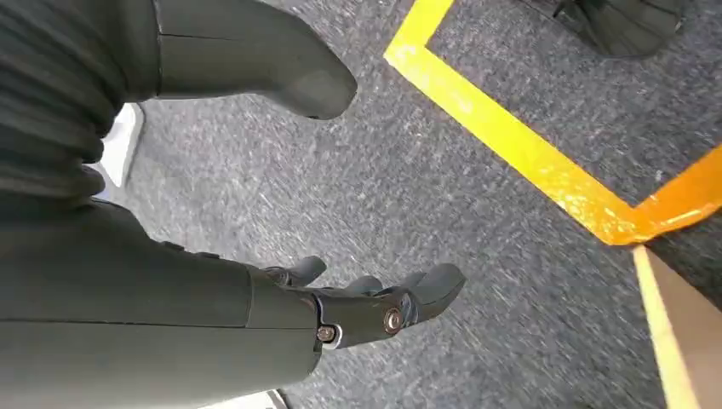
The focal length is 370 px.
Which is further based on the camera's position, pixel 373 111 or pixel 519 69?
pixel 373 111

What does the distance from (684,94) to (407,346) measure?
1.981ft

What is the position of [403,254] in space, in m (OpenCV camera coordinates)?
(0.082, 0.091, 0.716)

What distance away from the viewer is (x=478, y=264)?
0.640 meters

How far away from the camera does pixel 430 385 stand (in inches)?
29.05

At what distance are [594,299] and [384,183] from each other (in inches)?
15.51

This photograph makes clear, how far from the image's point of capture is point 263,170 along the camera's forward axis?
885 mm

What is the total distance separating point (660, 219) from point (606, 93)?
186 mm

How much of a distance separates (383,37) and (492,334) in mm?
569

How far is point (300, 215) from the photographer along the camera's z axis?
845mm

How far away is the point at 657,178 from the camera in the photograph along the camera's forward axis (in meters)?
0.487

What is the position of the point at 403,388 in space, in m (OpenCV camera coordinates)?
(0.087, 0.384, 0.776)

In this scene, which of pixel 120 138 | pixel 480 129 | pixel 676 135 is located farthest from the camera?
pixel 120 138

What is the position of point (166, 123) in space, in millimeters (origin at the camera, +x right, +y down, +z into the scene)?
(-570, -243, 1068)

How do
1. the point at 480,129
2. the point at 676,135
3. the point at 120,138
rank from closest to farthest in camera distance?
the point at 676,135
the point at 480,129
the point at 120,138

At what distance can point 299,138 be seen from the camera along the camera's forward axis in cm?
80.9

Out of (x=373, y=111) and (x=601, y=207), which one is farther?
(x=373, y=111)

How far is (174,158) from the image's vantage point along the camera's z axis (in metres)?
1.072

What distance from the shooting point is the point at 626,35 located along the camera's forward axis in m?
0.473

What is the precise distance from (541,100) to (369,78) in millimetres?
305

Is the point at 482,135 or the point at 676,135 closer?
the point at 676,135

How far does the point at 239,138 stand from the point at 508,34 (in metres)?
0.641

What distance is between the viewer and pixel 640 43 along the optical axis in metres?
0.470
